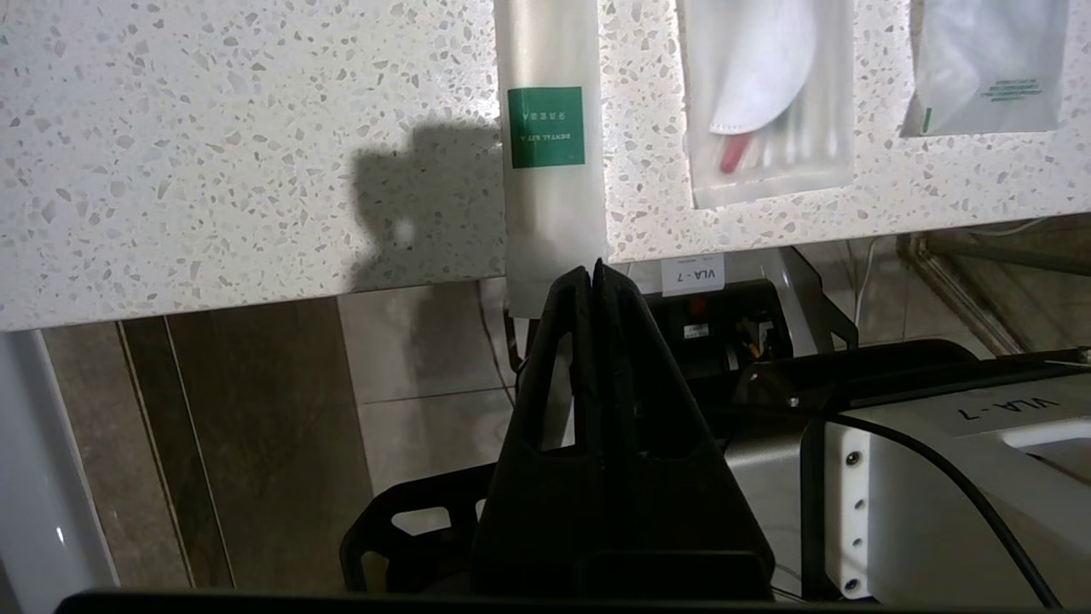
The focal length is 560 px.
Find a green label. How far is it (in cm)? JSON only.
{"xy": [543, 107], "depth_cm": 20.3}
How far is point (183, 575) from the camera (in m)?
0.522
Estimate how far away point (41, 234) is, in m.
0.208
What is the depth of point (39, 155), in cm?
20.2
